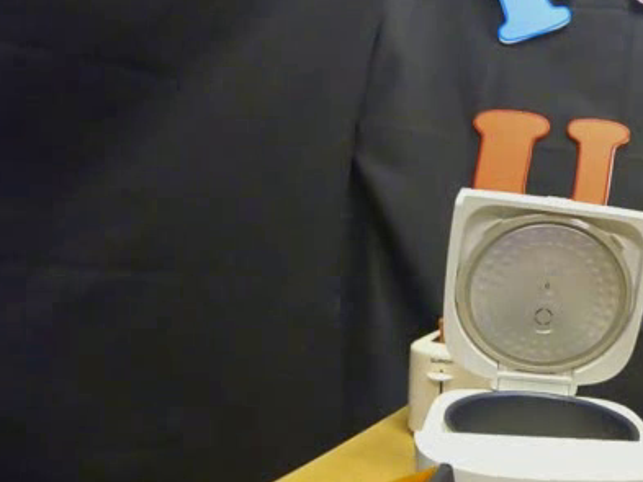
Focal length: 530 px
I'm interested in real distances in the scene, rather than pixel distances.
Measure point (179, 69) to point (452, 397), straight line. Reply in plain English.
Approximately 70.2 cm.

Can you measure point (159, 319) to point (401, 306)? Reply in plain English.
About 52.0 cm, straight-line.

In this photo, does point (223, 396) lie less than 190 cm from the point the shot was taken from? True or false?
true

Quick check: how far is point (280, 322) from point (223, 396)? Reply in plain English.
That's roughly 20.1 cm.

